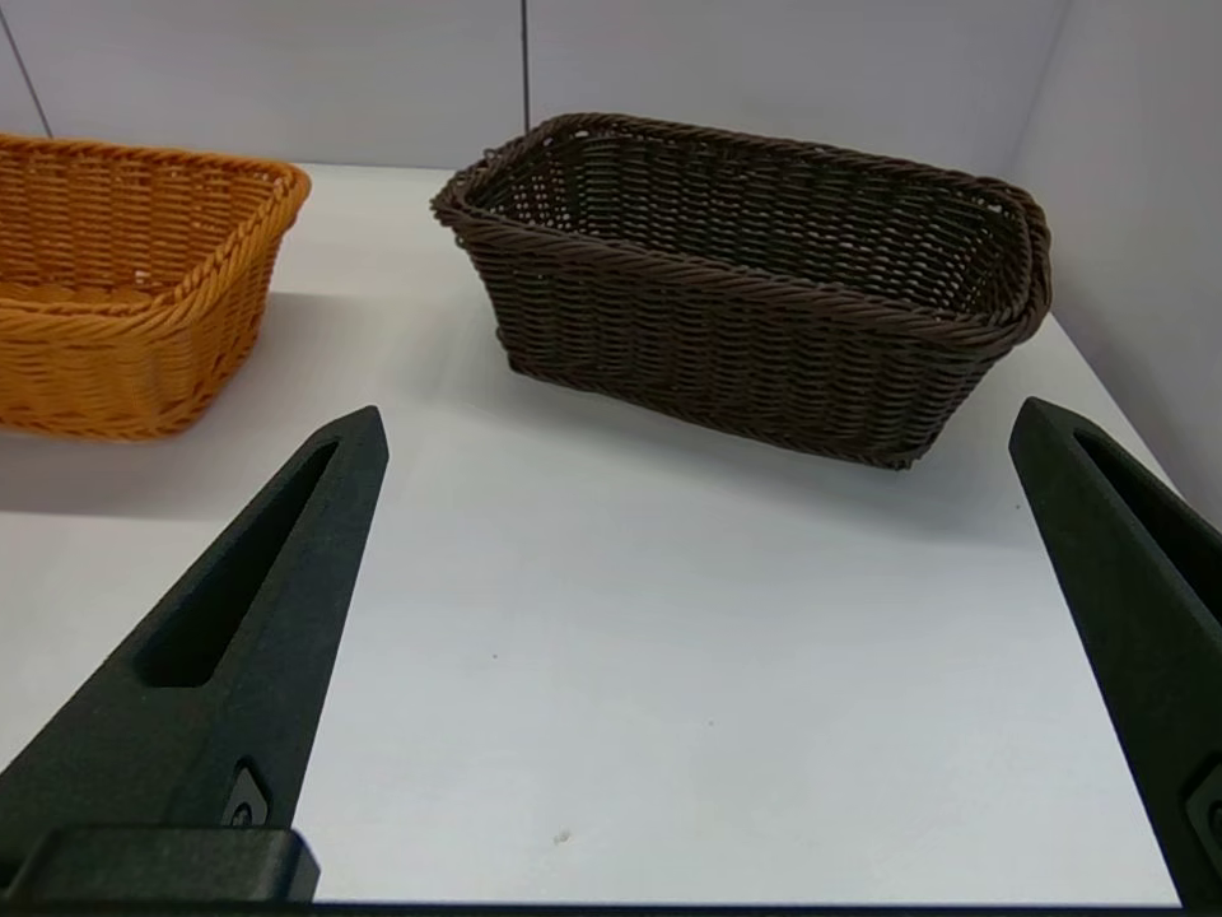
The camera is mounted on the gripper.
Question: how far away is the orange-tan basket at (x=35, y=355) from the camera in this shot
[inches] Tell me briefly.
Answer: I'd estimate 14.4 in.

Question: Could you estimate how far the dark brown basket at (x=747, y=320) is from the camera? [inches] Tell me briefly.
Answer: 14.3 in from the camera.

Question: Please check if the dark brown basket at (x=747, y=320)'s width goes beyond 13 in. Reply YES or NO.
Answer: NO

